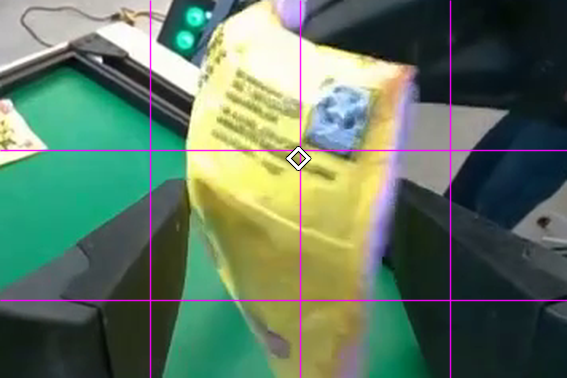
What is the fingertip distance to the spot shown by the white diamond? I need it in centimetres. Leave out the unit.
2.0
